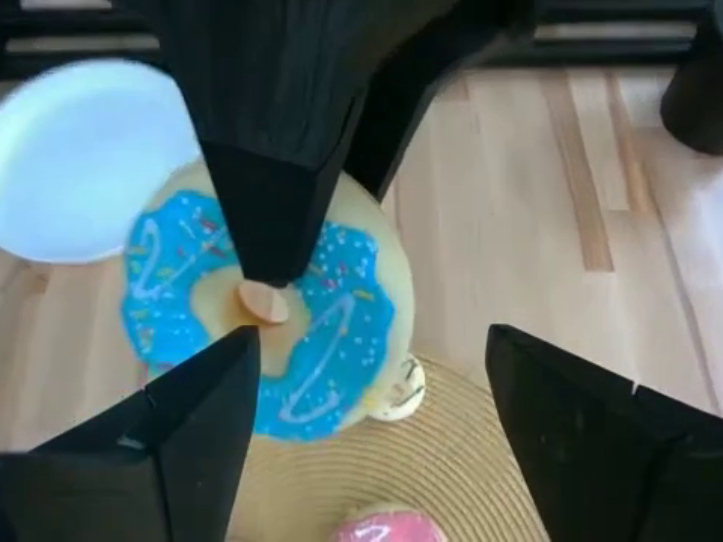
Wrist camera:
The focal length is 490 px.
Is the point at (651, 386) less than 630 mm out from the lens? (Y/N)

Y

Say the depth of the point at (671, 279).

381 mm

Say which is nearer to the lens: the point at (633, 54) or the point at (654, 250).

The point at (654, 250)

